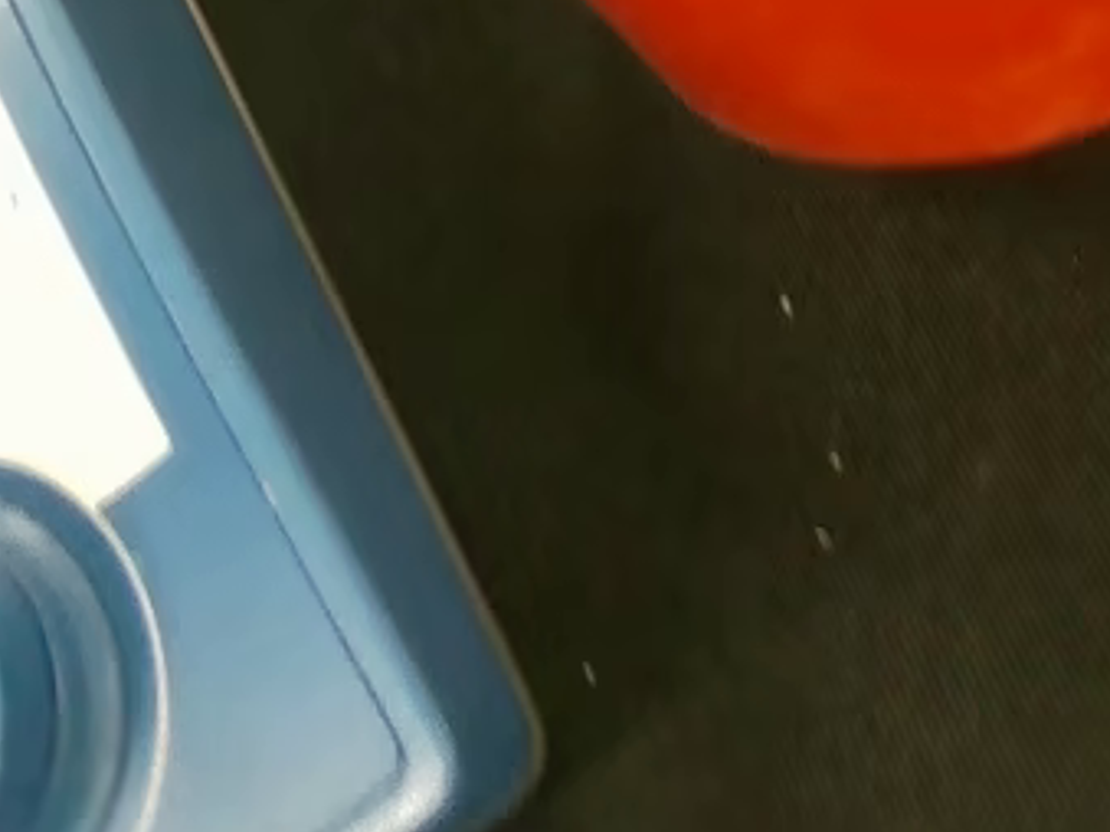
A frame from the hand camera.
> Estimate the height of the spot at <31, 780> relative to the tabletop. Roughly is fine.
39 millimetres
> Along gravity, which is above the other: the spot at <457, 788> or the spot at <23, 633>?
the spot at <23, 633>
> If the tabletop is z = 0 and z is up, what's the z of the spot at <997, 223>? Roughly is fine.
0 millimetres
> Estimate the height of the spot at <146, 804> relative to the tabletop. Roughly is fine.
30 millimetres
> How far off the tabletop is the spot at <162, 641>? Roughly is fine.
34 millimetres
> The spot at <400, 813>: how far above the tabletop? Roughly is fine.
24 millimetres
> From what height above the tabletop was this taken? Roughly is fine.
145 millimetres
